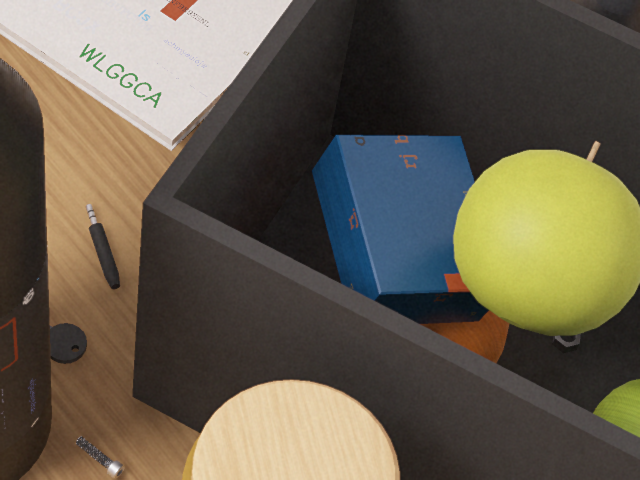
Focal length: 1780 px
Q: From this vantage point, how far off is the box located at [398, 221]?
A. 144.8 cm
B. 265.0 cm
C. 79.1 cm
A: C. 79.1 cm
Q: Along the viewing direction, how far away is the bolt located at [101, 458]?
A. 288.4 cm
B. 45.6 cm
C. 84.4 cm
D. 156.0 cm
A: C. 84.4 cm
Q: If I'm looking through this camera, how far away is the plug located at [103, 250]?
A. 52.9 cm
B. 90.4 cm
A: B. 90.4 cm
